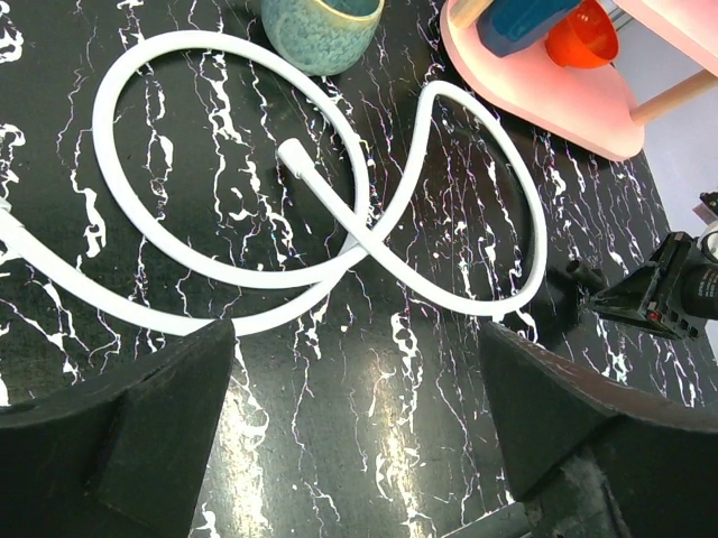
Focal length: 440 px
Give me the depth of the teal mug. Answer in m. Approximately 0.381 meters
Give me the depth of the white hose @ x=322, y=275. Answer in m. Approximately 0.367 meters
Tell me the sideways distance I'd have to cover to line up with the white hose. Answer in m. Left 0.031 meters
